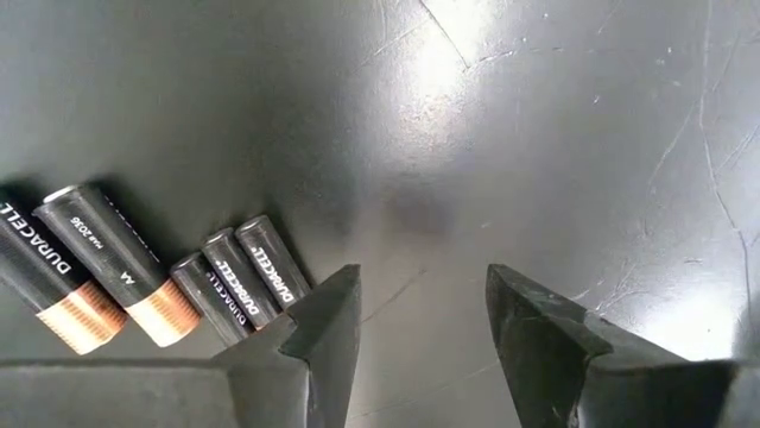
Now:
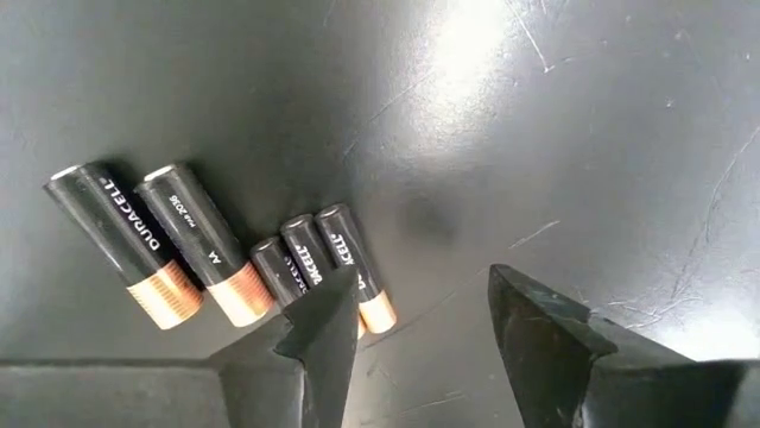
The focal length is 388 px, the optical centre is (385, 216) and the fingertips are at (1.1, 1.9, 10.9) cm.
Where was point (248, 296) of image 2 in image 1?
[170, 315]
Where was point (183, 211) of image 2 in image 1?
[87, 232]
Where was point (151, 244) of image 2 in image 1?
[59, 267]
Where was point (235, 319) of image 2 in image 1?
[158, 339]
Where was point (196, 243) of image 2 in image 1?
[106, 264]
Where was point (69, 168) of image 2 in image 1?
out of view
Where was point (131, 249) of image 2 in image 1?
[37, 273]
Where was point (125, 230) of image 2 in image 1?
[28, 254]
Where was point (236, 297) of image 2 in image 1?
[157, 317]
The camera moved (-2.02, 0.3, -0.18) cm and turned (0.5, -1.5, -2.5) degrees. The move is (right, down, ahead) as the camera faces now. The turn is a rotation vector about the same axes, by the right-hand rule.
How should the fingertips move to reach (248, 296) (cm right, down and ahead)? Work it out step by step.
In image 1: (170, 315)
Lens distortion: small
With the camera's turn undone = (170, 315) rotated by (-0.5, 1.5, 2.5) degrees = (179, 308)
Parallax in x = 179 - 248 = -69 px
Pixels from centre = 179 - 385 = -206 px
Depth = (focal length * move right - pixels from centre * move ahead) / parallax = (388 * (-2.02) - (-206) * (-0.18)) / (-69) = (-783.76 - 37.08) / (-69) = -820.84 / (-69) = 11.9 cm
Right of the camera = (x - centre x) * depth / focal length = (248 - 385) * 11.9 / 388 = -4.2 cm
Down from the camera = (y - centre y) * depth / focal length = (296 - 216) * 11.9 / 388 = 2.5 cm
Offset = (right, down, depth) - fingertips = (-4.2, 2.5, 11.9) - (1.1, 1.9, 10.9) = (-5.3, 0.6, 1.0) cm
Is that point where the fingertips would close? no
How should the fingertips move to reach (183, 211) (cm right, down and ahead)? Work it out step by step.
In image 1: (87, 232)
Lens distortion: small
With the camera's turn undone = (87, 232) rotated by (-0.5, 1.5, 2.5) degrees = (102, 223)
Parallax in x = 102 - 183 = -81 px
Pixels from centre = 102 - 385 = -283 px
Depth = (focal length * move right - pixels from centre * move ahead) / parallax = (388 * (-2.02) - (-283) * (-0.18)) / (-81) = (-783.76 - 50.94) / (-81) = -834.7 / (-81) = 10.3 cm
Right of the camera = (x - centre x) * depth / focal length = (183 - 385) * 10.3 / 388 = -5.4 cm
Down from the camera = (y - centre y) * depth / focal length = (211 - 216) * 10.3 / 388 = -0.1 cm
Offset = (right, down, depth) - fingertips = (-5.4, -0.1, 10.3) - (1.1, 1.9, 10.9) = (-6.5, -2.0, -0.6) cm
Is that point where the fingertips would close? no
